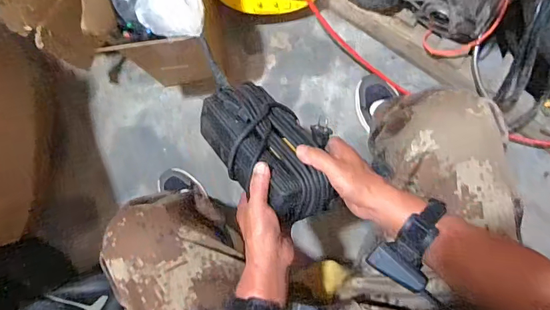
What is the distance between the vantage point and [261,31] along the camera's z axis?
99.7 cm

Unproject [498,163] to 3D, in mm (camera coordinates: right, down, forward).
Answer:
(266, 10, 486)

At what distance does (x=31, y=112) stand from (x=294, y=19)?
0.638m

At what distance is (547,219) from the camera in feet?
3.097

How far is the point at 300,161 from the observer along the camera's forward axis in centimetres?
51.6

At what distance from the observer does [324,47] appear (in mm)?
993

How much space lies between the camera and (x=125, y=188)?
0.992 metres

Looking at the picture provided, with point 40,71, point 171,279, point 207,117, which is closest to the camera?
point 171,279

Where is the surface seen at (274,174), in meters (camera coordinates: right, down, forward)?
(0.000, 0.024, 0.509)

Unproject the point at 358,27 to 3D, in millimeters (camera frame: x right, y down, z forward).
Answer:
(194, -299, 952)

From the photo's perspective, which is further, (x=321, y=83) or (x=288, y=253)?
(x=321, y=83)

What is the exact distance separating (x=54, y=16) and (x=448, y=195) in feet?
2.366

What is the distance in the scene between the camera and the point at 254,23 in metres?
0.993

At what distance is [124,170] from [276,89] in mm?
421

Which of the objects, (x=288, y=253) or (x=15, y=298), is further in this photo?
(x=15, y=298)

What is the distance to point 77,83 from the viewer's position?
1.010 m

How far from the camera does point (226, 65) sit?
994 mm

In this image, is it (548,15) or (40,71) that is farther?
(40,71)

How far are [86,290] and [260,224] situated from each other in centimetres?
70.5

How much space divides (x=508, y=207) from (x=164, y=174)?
2.389 feet

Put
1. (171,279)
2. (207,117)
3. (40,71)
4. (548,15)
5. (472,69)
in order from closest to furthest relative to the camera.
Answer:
(171,279)
(207,117)
(548,15)
(472,69)
(40,71)

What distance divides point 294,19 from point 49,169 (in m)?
0.705

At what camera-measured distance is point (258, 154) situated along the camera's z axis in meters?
0.521
